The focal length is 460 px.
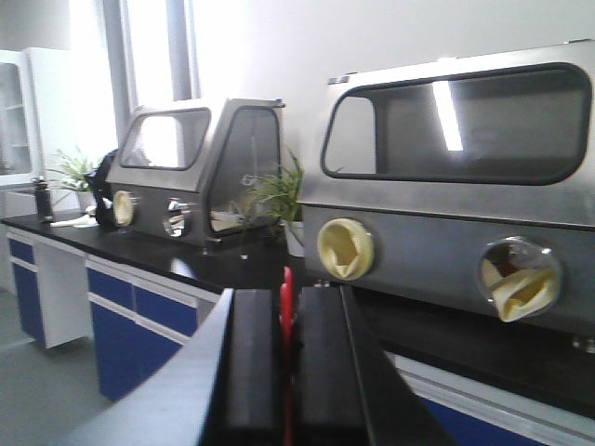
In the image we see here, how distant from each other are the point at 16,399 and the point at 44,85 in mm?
1759

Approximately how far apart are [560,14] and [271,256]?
109.0 centimetres

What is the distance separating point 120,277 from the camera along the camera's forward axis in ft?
5.625

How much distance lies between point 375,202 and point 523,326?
1.258 ft

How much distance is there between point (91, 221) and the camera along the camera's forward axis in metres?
2.335

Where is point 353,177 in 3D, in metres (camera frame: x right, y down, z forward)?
(0.155, -0.057, 1.049)

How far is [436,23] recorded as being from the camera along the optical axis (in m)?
1.574

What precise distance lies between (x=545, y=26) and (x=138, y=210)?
5.126ft

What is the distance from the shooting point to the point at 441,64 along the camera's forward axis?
39.76 inches

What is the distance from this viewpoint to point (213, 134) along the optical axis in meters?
1.575

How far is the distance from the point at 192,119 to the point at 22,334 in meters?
1.989

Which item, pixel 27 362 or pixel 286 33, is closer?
pixel 286 33

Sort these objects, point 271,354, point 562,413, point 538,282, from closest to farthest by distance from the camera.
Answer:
point 271,354 < point 562,413 < point 538,282

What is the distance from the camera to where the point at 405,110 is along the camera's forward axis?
1.247 m

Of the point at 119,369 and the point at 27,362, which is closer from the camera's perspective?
the point at 119,369

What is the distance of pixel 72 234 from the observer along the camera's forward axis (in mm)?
2070

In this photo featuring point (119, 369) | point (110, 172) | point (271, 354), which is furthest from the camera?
point (110, 172)

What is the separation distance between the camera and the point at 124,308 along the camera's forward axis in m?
1.741

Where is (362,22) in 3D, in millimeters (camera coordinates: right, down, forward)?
(302, -717, 1829)

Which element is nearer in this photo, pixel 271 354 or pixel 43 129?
pixel 271 354

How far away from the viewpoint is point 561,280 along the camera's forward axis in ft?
2.648

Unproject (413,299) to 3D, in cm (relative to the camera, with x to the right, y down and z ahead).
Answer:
(29.6, 22.7, 107.0)

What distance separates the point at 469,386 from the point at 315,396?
81.8 cm
